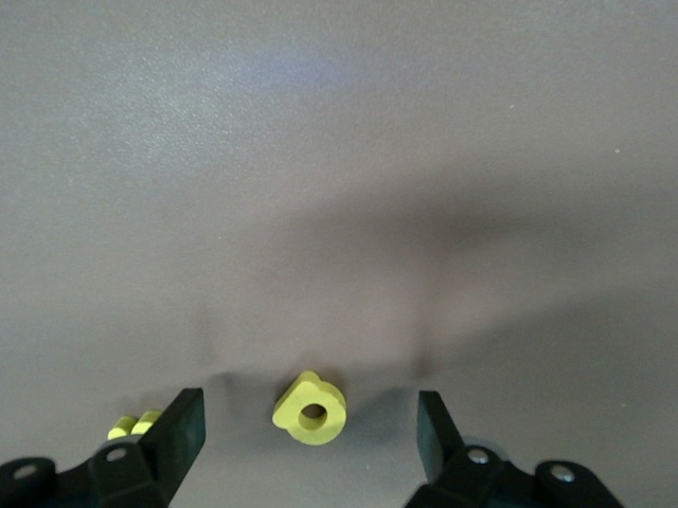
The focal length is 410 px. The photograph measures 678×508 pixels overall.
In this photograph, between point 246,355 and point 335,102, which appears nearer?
point 335,102

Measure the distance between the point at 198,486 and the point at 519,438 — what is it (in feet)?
0.445

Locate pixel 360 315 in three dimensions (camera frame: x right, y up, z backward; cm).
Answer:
(0.7, -2.3, -15.5)

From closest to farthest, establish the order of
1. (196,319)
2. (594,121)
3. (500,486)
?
1. (500,486)
2. (594,121)
3. (196,319)

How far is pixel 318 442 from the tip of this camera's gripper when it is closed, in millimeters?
14

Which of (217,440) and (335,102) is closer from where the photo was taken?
(335,102)

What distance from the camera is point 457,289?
0.151 meters

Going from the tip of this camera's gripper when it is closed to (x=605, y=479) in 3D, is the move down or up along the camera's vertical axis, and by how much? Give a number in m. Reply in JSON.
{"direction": "down", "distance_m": 0.032}

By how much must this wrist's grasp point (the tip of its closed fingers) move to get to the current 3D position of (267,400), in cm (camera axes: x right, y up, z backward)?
(-1.9, 0.1, 0.0)

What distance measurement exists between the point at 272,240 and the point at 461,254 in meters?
0.069

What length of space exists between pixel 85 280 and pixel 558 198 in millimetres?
178

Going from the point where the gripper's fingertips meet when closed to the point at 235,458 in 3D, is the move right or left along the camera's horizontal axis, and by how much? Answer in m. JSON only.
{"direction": "left", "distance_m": 0.034}

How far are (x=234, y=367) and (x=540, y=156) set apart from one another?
0.451 ft

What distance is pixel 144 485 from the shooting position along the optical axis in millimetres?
94

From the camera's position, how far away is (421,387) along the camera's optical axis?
160mm

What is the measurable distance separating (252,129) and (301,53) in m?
0.030

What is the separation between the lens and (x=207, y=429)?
168 mm

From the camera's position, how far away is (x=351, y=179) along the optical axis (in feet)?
0.473

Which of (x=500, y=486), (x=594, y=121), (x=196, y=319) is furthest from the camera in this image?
(x=196, y=319)

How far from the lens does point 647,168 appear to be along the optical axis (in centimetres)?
13.9

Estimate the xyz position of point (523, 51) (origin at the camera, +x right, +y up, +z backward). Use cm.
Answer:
(6.0, 6.7, -13.3)

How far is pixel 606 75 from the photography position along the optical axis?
13.4 centimetres

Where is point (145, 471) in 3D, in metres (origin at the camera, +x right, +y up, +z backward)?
(-0.049, -0.054, -0.102)

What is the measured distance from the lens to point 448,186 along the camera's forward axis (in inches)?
5.64

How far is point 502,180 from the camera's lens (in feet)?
0.466

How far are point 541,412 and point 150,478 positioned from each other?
0.458 ft
